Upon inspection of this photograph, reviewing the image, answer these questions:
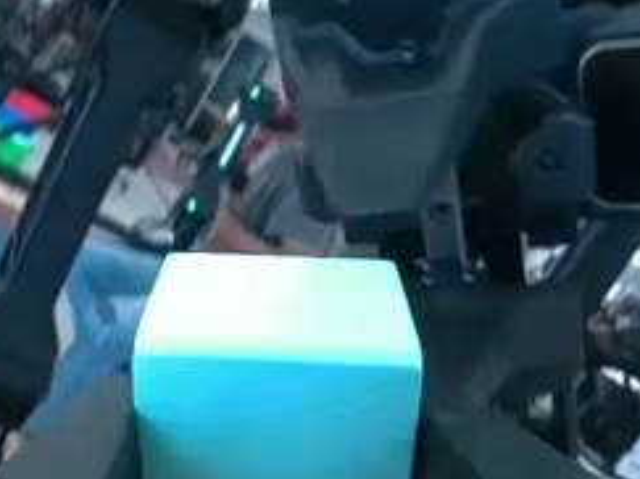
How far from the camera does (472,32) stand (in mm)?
206

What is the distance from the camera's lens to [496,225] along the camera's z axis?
22.5cm

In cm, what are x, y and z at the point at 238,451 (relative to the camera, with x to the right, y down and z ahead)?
(-0.9, 2.4, 9.4)

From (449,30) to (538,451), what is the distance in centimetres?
14.4

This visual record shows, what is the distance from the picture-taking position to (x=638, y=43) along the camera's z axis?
22.0cm

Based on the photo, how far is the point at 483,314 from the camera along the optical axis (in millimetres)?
224

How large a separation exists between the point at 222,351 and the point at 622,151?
0.162 meters

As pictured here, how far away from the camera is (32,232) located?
55.3cm

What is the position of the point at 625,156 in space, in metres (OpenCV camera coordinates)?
(0.074, -0.020, 0.226)

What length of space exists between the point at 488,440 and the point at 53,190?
0.509 m

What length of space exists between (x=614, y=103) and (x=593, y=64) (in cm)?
1.1

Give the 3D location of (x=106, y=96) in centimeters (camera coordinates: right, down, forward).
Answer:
(-14.2, -9.5, 55.5)

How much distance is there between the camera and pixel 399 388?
9.4 centimetres

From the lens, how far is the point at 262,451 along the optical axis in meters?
0.094

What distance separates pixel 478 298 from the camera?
0.226 metres

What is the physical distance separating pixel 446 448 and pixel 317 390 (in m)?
0.015

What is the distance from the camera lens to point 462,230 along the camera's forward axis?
0.730 feet
